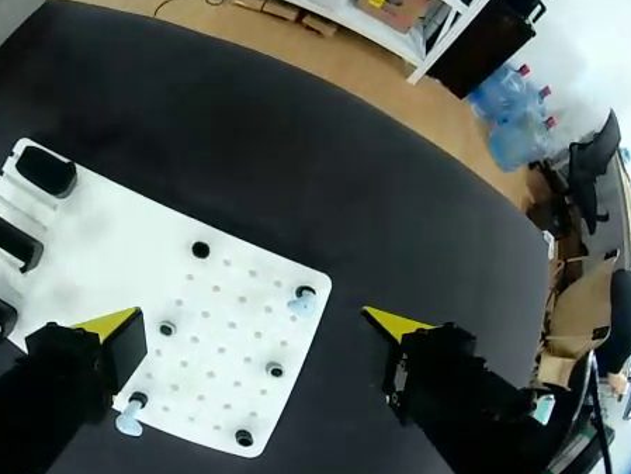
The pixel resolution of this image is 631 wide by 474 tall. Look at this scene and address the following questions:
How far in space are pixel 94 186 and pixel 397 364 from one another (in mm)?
222

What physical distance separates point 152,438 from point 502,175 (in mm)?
1963

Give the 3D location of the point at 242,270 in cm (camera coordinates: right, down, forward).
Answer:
(-5.1, 2.4, 20.4)

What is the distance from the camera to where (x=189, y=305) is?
0.187 m

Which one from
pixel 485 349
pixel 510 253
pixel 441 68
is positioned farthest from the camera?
pixel 441 68

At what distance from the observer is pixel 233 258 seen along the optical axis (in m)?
0.204

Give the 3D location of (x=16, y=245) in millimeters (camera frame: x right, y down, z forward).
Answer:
(-203, 13, 127)

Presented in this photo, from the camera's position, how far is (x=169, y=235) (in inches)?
7.50

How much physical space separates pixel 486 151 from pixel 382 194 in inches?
66.12

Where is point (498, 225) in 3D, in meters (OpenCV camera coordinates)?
(0.232, -0.008, 0.324)

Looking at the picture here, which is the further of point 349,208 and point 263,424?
point 349,208

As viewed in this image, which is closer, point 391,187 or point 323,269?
point 323,269

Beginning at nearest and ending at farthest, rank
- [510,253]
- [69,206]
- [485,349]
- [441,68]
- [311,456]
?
1. [69,206]
2. [311,456]
3. [485,349]
4. [510,253]
5. [441,68]

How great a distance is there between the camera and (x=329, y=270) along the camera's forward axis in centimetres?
23.4

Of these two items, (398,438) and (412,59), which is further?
(412,59)

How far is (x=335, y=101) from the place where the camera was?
27.0cm

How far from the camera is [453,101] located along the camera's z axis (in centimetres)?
152.1

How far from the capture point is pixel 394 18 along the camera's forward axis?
1.195m

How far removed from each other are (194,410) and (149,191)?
0.167 m

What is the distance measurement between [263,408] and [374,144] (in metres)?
0.248

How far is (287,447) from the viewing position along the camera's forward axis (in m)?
0.195

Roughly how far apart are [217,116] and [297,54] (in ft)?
4.012

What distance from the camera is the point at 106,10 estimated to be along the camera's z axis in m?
0.204
